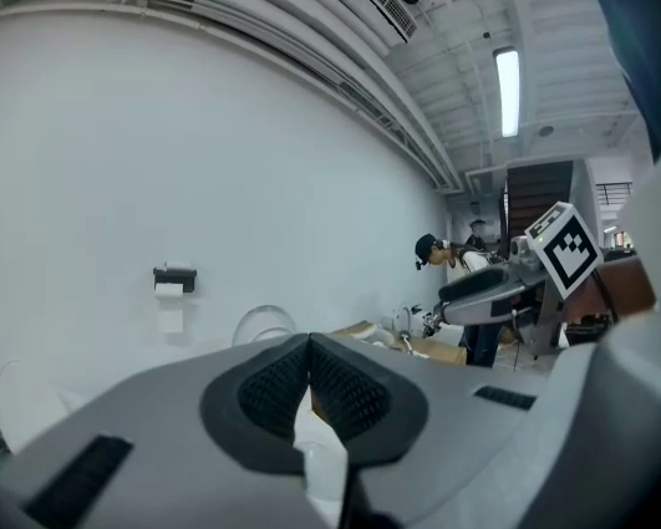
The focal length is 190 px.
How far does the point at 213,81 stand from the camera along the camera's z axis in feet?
1.96

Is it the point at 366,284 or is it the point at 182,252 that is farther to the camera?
the point at 366,284

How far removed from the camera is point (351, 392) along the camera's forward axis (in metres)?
0.08

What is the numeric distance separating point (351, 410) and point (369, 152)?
189.7 centimetres

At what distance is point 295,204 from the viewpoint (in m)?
1.04

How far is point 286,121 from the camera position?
3.112 feet

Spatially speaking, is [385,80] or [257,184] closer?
[257,184]

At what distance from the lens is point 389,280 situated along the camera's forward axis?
6.042 ft

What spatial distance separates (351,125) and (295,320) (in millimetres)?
1630

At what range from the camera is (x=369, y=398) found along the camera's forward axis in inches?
2.79

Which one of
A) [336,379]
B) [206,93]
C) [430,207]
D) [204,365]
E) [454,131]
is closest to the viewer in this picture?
[204,365]

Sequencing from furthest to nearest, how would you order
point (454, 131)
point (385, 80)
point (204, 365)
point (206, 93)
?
point (454, 131), point (385, 80), point (206, 93), point (204, 365)

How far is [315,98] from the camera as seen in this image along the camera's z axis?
43.34 inches

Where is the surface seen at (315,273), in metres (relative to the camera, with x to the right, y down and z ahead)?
(-0.092, 0.055, 1.171)

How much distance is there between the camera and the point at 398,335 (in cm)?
122.9

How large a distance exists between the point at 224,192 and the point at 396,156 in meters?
2.00

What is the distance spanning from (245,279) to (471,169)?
337.1 centimetres

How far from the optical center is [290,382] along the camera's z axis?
94 mm

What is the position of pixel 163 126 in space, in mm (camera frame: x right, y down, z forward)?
(-714, -595, 494)

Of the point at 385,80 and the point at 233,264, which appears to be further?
the point at 385,80

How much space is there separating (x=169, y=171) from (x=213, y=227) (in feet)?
1.04

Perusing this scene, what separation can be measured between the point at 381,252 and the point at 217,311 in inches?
55.68

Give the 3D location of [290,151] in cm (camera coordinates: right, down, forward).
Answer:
(-22.6, -67.9, 98.6)
